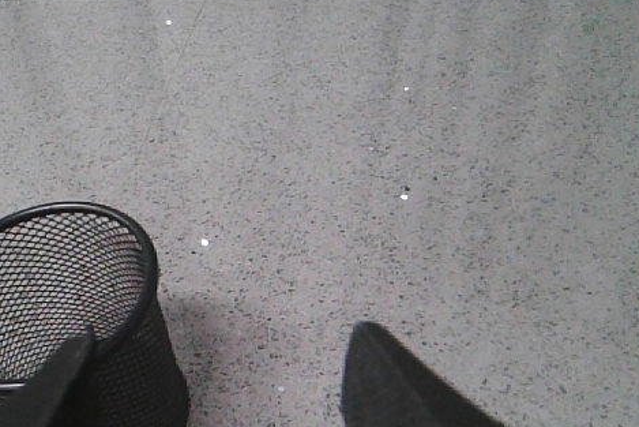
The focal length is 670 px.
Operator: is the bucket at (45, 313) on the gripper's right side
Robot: No
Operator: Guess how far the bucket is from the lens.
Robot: ~316 mm
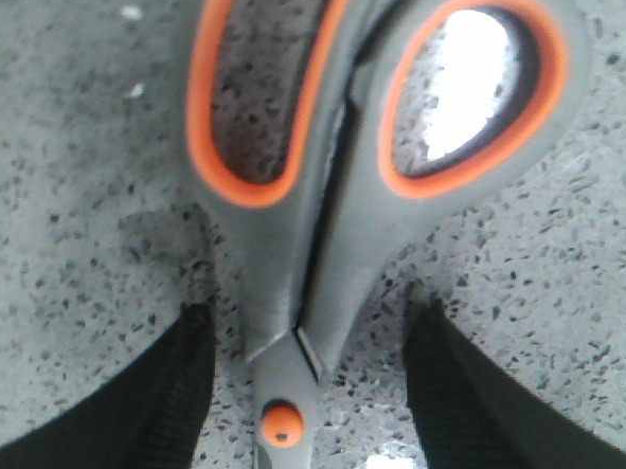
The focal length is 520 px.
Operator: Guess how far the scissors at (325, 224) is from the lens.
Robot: ~116 mm
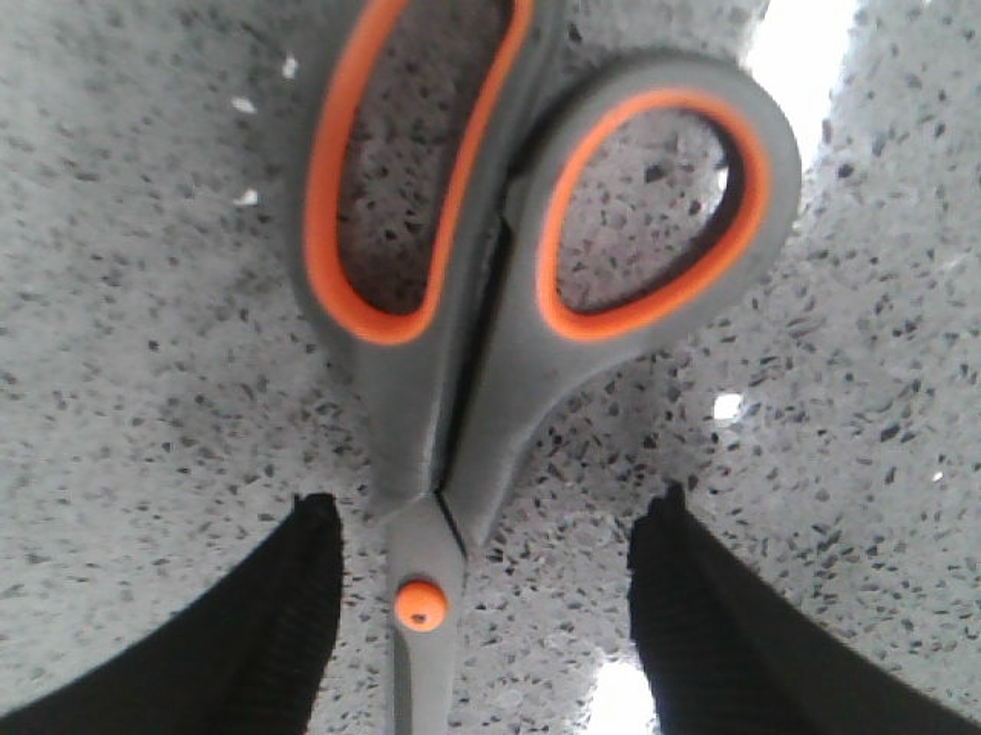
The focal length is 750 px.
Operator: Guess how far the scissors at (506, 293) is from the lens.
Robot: ~126 mm
